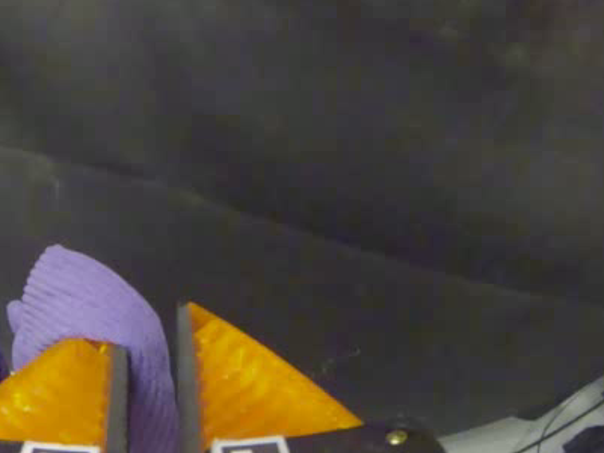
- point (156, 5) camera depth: 0.373m
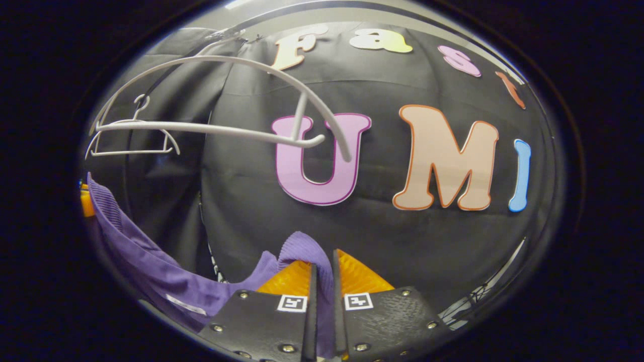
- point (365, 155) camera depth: 0.386m
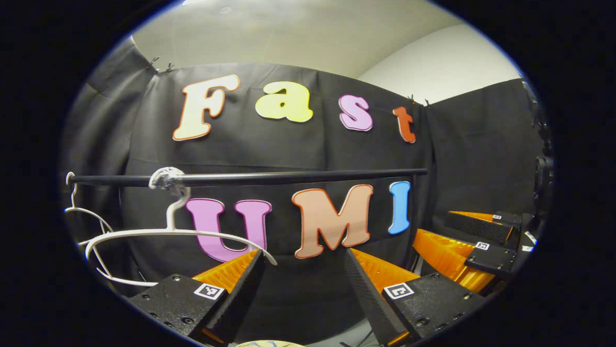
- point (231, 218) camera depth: 0.480m
